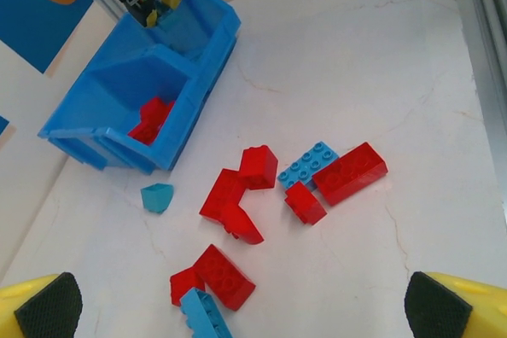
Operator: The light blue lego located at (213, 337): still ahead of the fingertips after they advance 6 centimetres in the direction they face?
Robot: yep
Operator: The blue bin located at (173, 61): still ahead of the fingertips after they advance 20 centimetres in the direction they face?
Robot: yep
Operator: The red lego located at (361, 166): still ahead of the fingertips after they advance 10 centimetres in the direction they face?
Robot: yep
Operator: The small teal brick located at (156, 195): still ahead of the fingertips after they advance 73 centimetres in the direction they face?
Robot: nope
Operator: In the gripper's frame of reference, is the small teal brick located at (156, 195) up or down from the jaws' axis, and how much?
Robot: 15.6 centimetres down
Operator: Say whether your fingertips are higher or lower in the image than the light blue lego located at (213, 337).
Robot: higher
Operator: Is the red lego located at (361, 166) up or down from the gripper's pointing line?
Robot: down
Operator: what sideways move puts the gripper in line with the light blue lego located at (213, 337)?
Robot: 2.2 centimetres left
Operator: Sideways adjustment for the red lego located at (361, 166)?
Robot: 11.6 centimetres right
